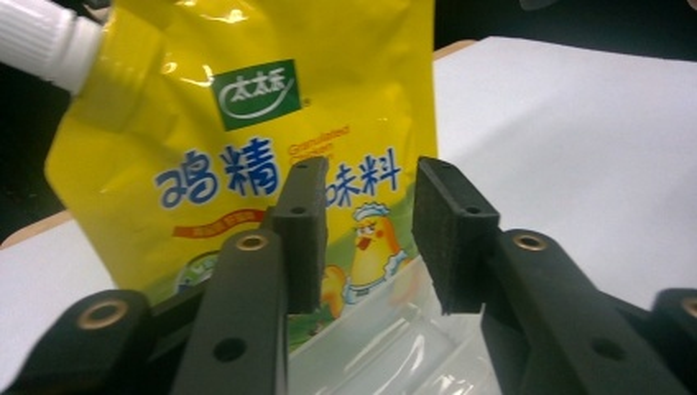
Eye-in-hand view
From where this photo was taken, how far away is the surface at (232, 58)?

12.3 centimetres.

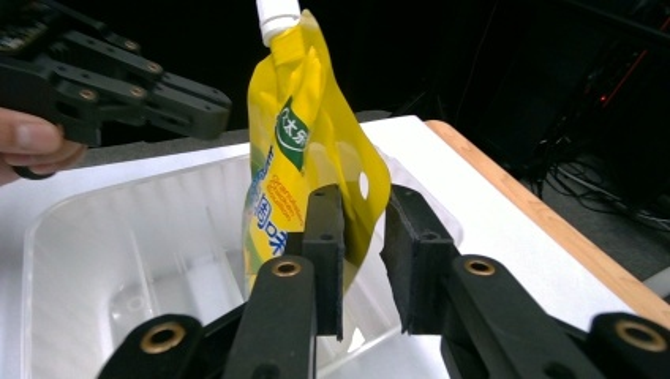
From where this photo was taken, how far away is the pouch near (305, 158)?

12.7 centimetres.

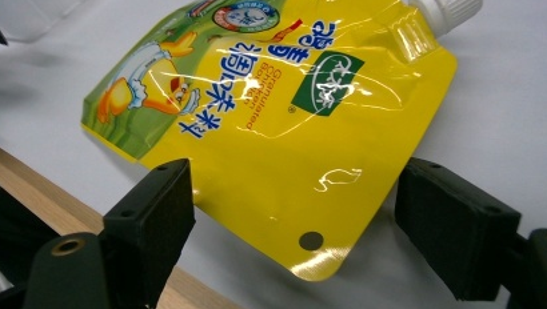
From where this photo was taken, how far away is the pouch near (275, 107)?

13.0 centimetres.

